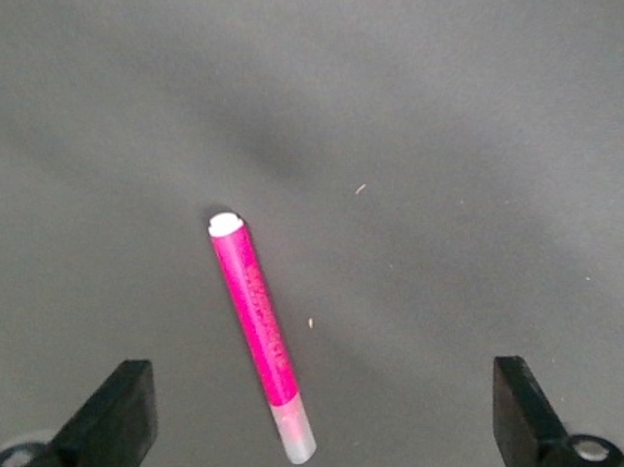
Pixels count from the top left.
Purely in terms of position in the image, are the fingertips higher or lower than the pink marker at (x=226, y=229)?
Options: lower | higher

lower

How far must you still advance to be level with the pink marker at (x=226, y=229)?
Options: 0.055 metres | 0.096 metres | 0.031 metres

0.096 metres

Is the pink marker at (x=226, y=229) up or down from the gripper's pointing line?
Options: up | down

up

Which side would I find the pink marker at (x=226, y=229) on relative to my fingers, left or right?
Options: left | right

left

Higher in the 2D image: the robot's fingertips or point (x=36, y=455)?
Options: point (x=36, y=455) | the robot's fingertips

the robot's fingertips

